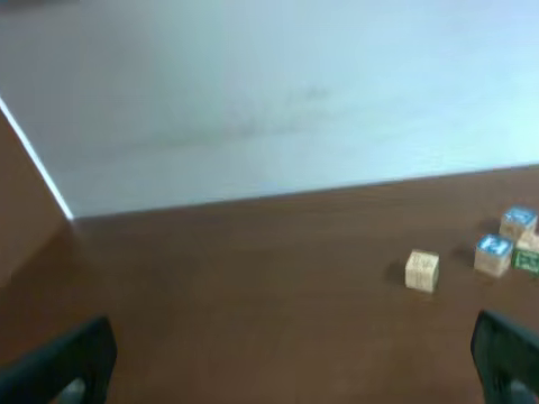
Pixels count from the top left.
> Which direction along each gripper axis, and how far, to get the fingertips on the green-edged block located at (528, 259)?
26.1 centimeters to the right, 16.4 centimeters down and 26.7 centimeters forward.
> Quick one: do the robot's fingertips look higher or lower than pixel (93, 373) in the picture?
Higher.
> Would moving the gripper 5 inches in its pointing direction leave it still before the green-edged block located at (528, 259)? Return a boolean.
True
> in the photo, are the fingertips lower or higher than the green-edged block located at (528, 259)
Lower.
